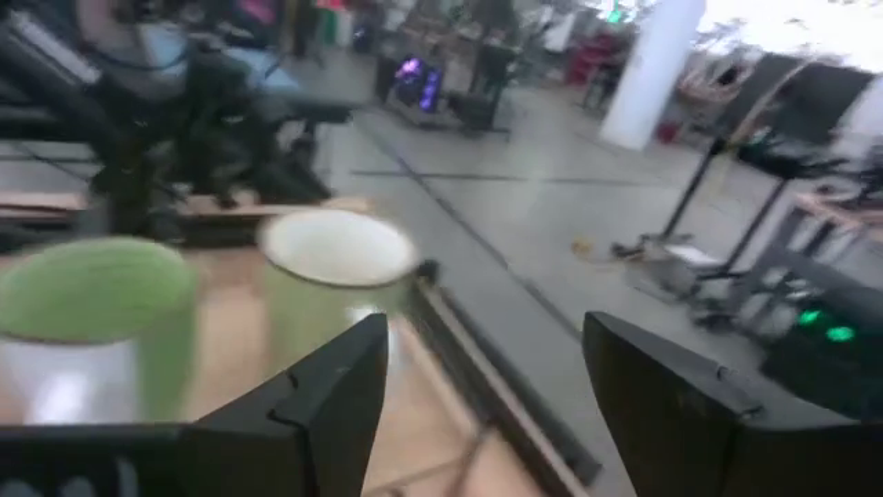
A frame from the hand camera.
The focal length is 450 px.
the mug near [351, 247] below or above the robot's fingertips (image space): above
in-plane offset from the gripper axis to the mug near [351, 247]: 6.9cm left, then 4.3cm down
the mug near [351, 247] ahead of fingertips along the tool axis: 17.2cm
